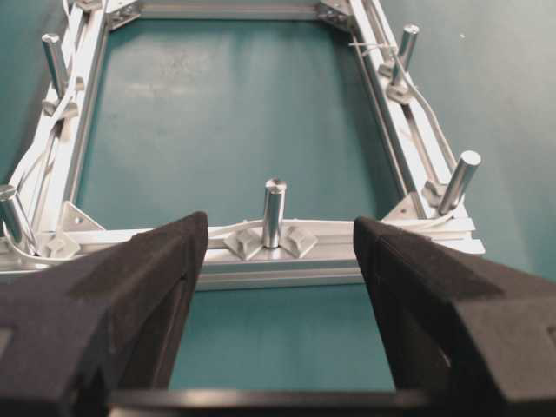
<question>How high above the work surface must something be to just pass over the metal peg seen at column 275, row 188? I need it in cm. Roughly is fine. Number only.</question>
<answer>8</answer>
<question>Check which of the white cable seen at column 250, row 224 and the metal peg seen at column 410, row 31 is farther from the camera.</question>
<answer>metal peg</answer>
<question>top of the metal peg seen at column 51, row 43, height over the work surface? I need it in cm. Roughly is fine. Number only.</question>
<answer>9</answer>
